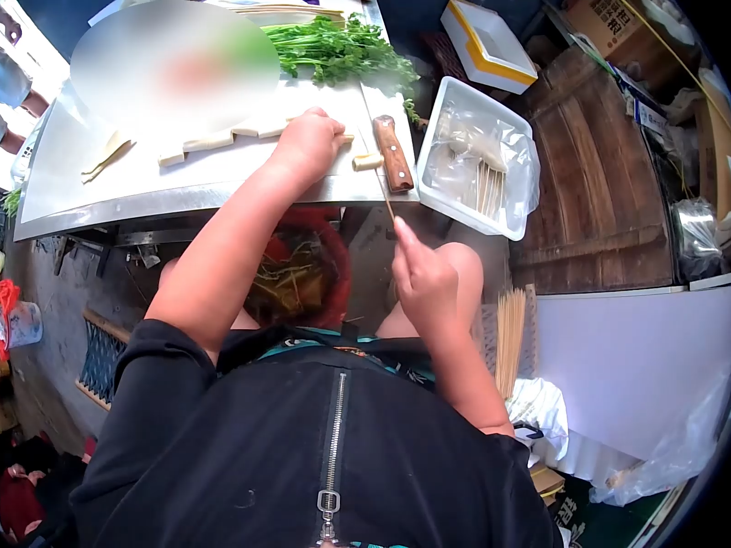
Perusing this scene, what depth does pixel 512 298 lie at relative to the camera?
27.61 inches

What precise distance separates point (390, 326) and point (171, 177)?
460 millimetres

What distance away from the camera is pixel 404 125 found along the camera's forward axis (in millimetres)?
380

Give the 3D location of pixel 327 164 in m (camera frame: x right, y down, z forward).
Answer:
(-0.041, -0.123, 0.298)

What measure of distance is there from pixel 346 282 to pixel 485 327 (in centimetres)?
38.4

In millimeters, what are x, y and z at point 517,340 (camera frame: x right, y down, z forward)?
(433, 188, 696)

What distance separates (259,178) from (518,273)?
0.98 m

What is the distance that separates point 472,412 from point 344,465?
7.09 inches

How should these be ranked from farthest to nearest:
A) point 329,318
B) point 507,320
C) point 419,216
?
1. point 419,216
2. point 507,320
3. point 329,318

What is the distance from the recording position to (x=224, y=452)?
0.508 feet

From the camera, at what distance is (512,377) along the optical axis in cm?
69.2

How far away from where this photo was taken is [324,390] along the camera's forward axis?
10.18 inches

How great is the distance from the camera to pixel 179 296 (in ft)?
0.69

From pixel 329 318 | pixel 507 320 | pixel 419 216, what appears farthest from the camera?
pixel 419 216

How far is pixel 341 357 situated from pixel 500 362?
0.58m

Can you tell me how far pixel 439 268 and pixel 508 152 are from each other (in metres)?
0.39

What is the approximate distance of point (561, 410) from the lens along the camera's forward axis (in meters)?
0.58

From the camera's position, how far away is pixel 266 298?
2.038ft

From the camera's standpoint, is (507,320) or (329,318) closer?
(329,318)

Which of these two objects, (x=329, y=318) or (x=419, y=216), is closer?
(x=329, y=318)

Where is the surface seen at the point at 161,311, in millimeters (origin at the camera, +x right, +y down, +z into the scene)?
(-187, 37, 209)

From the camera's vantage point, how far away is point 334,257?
60.6 centimetres
